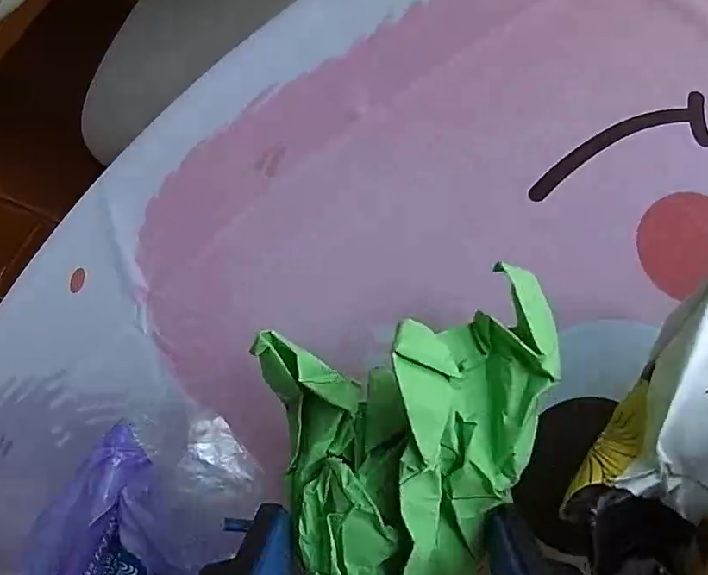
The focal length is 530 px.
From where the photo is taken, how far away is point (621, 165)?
0.600ft

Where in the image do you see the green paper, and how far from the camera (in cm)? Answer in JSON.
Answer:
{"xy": [406, 470], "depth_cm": 11.2}

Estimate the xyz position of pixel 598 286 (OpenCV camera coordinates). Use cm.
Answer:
(8.3, -0.2, 16.8)

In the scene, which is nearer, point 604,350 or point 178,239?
point 604,350

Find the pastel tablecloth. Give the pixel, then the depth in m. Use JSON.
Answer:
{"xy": [424, 117], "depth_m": 0.231}

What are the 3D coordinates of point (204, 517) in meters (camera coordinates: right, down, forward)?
(-0.062, 0.090, 0.192)

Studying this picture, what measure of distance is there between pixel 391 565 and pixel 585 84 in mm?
203

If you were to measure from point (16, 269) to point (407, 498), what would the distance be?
54.75 inches

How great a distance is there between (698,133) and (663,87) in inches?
1.13

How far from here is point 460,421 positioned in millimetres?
118

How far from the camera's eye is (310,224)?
0.23m

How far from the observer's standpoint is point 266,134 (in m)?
0.27

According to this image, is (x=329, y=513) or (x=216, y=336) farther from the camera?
(x=216, y=336)

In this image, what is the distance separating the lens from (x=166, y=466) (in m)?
0.21

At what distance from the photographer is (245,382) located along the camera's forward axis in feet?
0.70

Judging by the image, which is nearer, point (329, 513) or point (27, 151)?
point (329, 513)

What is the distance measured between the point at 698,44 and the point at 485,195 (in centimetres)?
13.5

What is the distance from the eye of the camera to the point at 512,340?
0.389ft

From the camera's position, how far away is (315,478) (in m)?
0.12
